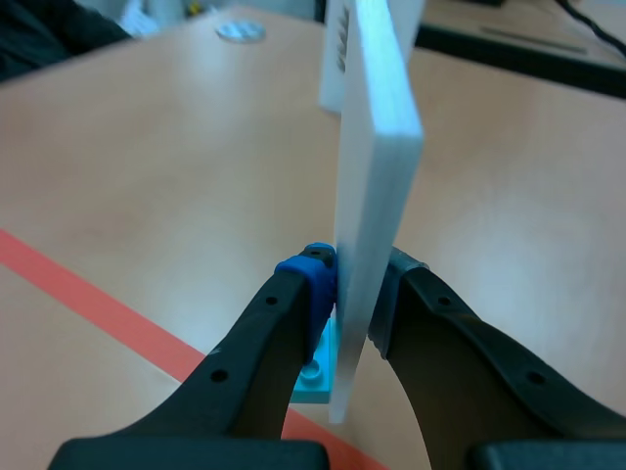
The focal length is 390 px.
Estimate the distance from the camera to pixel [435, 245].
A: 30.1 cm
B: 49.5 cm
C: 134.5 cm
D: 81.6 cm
A

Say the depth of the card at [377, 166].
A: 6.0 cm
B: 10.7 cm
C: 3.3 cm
A

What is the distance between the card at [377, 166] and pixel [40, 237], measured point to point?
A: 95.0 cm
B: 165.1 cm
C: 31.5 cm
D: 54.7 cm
C

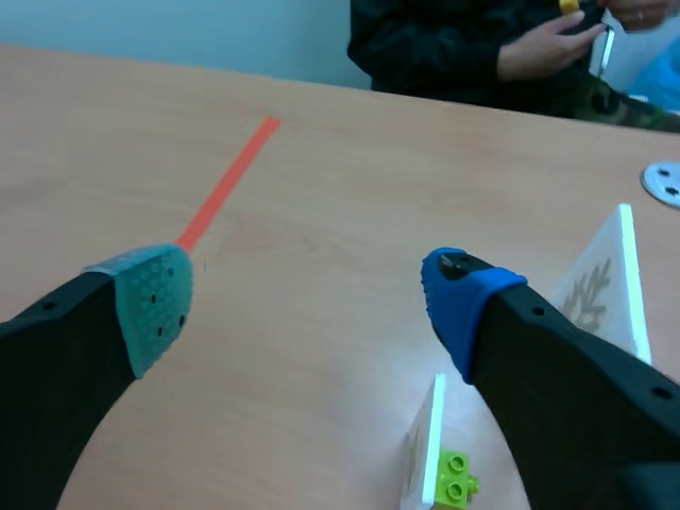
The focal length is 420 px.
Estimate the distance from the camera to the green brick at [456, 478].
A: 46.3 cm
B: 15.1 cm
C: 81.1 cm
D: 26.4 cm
D

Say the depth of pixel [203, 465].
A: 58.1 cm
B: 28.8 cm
B

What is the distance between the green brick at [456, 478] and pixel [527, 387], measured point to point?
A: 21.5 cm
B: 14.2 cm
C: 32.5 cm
A

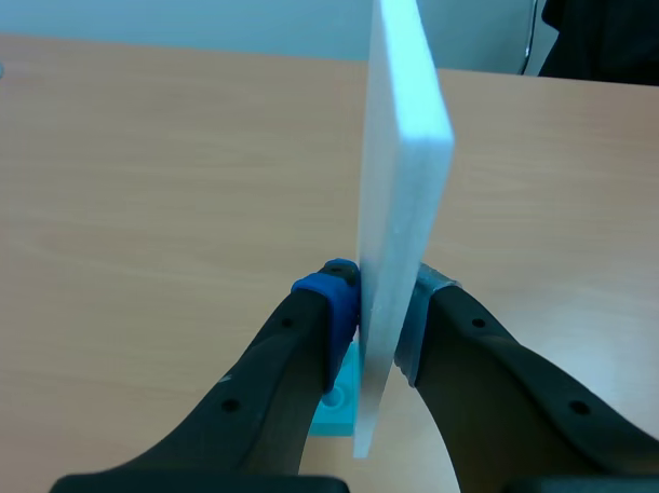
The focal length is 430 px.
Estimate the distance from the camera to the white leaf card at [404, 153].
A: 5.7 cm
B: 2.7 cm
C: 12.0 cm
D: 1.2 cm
A

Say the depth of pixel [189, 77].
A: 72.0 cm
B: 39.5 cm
B

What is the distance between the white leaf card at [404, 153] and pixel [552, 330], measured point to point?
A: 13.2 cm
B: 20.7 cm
B

